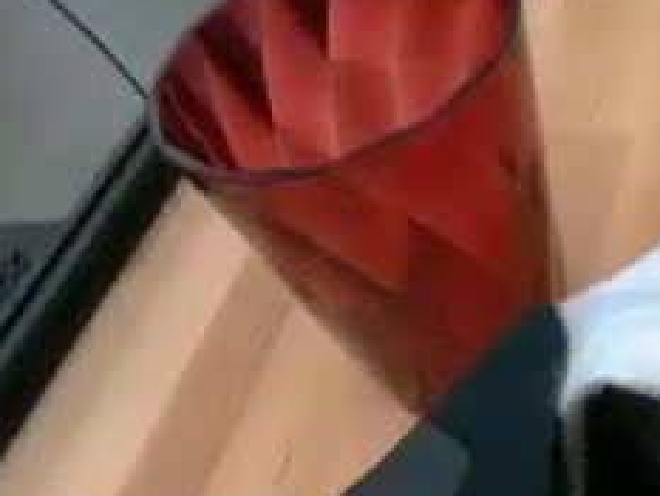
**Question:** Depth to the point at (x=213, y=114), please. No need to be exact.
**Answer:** 9 inches.

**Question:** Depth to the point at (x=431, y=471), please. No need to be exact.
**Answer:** 3 inches.

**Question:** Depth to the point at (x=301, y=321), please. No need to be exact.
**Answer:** 12 inches.

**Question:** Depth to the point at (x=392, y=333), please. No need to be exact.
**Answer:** 9 inches.

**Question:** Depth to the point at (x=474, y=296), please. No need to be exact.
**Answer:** 9 inches.

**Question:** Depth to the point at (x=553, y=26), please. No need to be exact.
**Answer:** 14 inches.

